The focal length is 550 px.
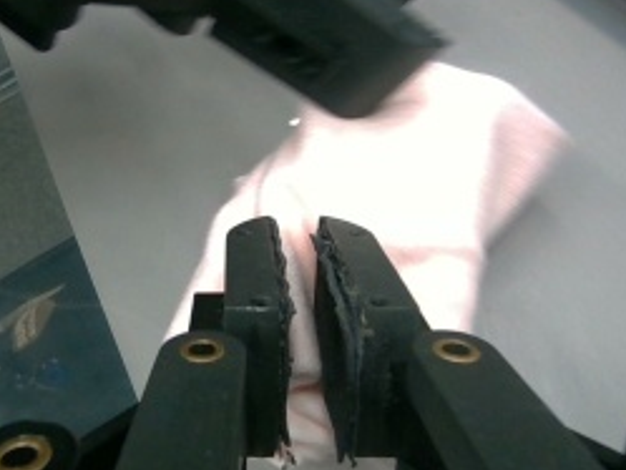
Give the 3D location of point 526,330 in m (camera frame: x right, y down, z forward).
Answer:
(0.048, 0.022, 0.130)

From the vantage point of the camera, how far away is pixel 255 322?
0.07 meters

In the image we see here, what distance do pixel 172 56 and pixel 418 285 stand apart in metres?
0.13

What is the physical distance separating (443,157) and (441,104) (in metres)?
0.01

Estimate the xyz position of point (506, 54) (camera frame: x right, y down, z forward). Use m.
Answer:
(0.056, -0.053, 0.166)

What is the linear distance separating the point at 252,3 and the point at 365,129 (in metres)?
0.03

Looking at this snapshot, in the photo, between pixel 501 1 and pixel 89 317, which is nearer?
pixel 89 317

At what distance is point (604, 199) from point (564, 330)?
36mm

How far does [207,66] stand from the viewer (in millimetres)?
179

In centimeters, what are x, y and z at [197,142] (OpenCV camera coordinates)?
(-3.6, -2.9, 16.5)

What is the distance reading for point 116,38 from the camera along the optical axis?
19.0 cm

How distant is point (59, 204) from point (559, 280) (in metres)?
0.14

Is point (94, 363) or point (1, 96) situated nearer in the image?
point (94, 363)

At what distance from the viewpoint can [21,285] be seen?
148 mm

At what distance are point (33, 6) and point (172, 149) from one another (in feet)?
0.28

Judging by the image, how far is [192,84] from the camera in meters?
0.18

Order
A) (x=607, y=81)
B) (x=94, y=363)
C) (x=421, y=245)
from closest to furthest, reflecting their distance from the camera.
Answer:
(x=421, y=245), (x=94, y=363), (x=607, y=81)

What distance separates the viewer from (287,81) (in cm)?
10.8

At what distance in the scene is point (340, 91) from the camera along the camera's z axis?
0.10 metres

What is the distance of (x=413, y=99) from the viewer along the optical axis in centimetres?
10.8

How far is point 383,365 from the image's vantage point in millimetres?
71

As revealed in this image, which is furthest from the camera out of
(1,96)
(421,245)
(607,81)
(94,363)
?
(1,96)

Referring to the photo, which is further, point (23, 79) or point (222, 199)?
point (23, 79)
